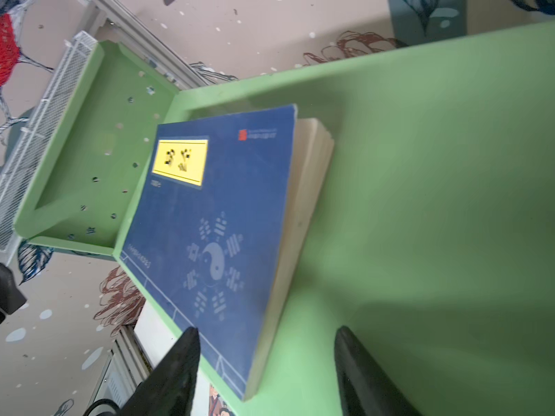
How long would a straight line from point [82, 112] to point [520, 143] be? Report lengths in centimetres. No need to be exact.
31 centimetres
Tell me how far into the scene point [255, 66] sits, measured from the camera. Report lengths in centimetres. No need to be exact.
54 centimetres
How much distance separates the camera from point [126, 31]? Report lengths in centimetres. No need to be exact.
53 centimetres
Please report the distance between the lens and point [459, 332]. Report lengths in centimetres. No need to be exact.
8 centimetres
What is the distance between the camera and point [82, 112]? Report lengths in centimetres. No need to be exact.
22 centimetres
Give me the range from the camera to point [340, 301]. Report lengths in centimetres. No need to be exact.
11 centimetres
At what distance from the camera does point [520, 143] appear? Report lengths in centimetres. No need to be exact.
9 centimetres
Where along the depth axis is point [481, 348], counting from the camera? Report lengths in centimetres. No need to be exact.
8 centimetres
